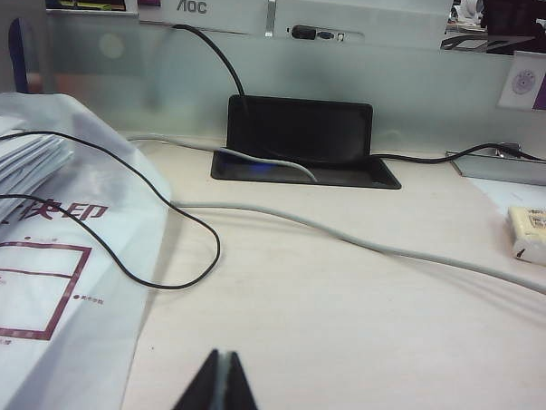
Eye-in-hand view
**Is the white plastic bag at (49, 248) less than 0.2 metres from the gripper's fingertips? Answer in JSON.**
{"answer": false}

